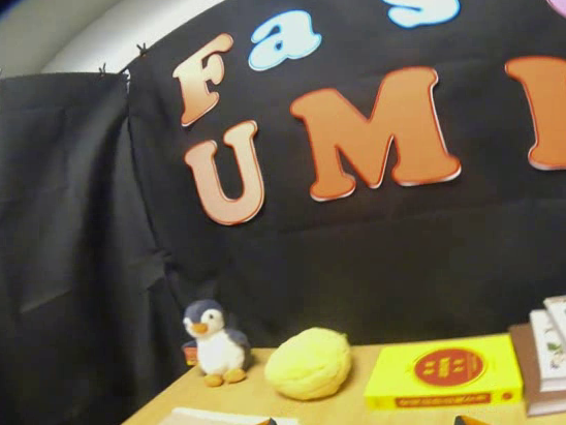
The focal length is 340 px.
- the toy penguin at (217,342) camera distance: 676 millimeters
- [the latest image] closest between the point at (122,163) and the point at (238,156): the point at (238,156)
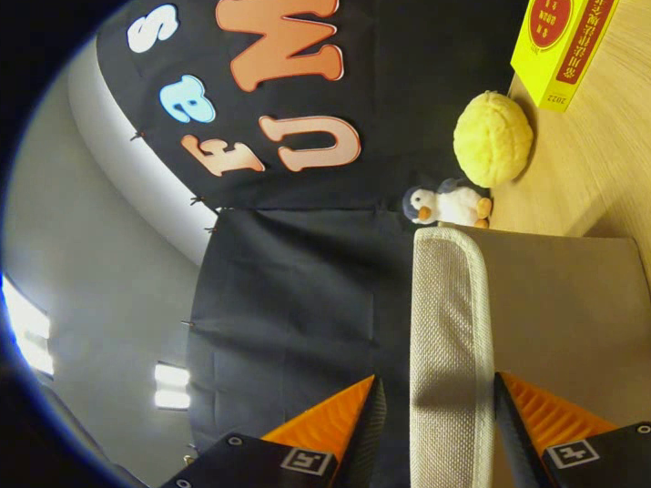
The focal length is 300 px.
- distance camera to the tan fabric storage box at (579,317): 111 millimeters
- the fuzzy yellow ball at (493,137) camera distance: 350 millimeters
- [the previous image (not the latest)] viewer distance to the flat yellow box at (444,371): 429 millimeters
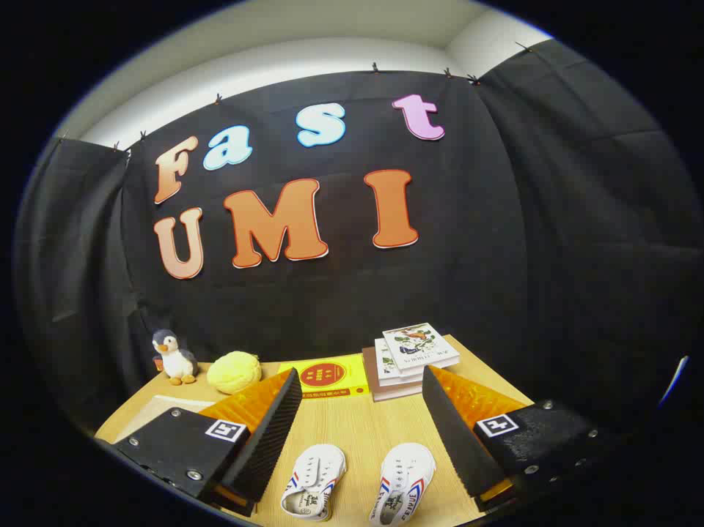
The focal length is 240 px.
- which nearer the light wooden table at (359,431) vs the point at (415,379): the light wooden table at (359,431)
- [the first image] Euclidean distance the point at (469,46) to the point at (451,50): 46 millimeters
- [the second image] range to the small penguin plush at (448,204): 613 millimeters
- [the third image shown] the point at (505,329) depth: 862 millimeters
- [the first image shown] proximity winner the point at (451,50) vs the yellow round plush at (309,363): the yellow round plush at (309,363)
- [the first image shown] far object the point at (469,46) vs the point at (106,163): the point at (106,163)
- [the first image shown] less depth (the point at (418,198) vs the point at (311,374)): the point at (311,374)
